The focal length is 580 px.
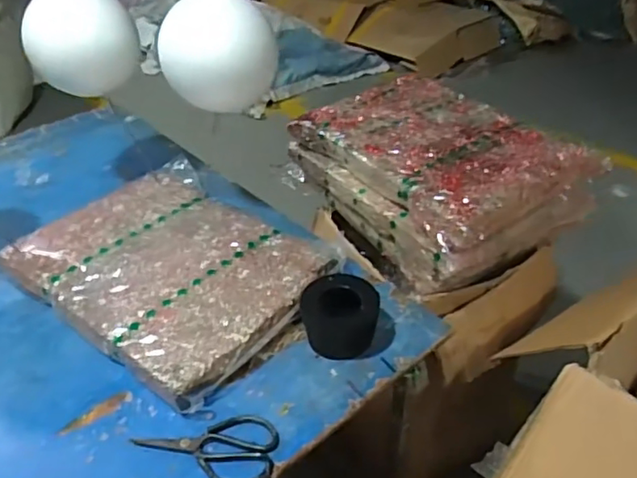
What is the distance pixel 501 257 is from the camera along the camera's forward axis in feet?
3.523

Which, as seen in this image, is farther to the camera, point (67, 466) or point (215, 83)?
point (215, 83)

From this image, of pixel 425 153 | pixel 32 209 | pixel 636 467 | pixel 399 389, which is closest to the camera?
pixel 636 467

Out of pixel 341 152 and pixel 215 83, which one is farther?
pixel 341 152

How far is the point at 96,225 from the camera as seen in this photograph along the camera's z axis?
1103 millimetres

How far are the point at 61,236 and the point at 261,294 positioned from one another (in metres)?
0.434

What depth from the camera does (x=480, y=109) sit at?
127.0 cm

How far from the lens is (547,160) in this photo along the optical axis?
3.453 feet

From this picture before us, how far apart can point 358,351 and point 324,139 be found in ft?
1.706

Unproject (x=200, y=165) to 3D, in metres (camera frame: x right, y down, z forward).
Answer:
(-0.263, -0.165, 1.296)

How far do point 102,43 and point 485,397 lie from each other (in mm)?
1169

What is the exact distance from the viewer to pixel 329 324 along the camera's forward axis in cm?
85.3

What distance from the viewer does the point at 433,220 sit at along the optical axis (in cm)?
96.7

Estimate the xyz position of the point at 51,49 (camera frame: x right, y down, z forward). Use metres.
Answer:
(-0.499, -0.354, 1.089)

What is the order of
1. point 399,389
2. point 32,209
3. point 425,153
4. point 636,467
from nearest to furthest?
point 636,467 → point 399,389 → point 425,153 → point 32,209

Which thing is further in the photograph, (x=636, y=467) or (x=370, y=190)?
(x=370, y=190)

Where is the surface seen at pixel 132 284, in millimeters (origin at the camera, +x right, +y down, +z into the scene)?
(-303, 74, 944)

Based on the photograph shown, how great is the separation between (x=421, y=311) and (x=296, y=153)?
526 mm

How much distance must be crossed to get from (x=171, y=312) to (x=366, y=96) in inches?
27.93

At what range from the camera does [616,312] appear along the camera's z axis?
38.48 inches

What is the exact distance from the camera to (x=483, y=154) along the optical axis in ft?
3.583

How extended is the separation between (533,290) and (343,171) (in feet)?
1.476

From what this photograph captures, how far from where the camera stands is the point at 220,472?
724 millimetres
